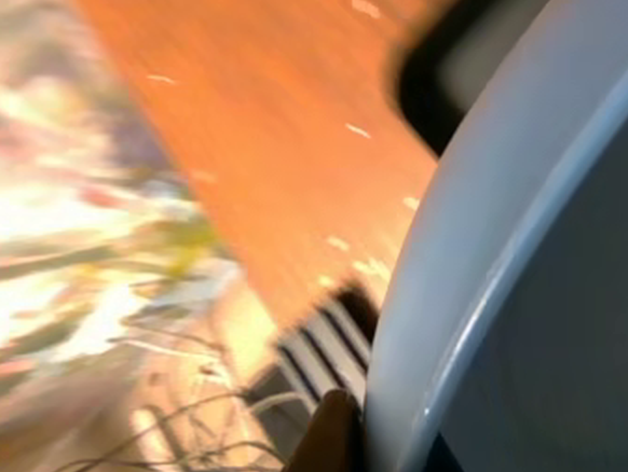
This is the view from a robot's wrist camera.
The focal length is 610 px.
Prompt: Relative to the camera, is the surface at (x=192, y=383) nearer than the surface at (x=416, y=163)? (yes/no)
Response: no

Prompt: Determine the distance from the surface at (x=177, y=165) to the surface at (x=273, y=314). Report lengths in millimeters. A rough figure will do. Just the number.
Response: 129

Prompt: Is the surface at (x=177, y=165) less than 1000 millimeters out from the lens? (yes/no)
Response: yes

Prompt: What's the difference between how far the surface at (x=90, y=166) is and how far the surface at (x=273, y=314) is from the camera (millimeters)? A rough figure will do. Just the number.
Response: 400

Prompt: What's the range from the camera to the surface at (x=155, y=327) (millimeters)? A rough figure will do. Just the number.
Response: 1519

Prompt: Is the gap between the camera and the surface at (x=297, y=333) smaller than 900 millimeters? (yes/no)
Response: yes

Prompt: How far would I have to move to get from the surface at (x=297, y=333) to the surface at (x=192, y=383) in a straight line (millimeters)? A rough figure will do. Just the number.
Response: 1288

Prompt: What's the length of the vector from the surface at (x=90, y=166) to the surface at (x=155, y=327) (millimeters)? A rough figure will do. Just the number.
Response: 787

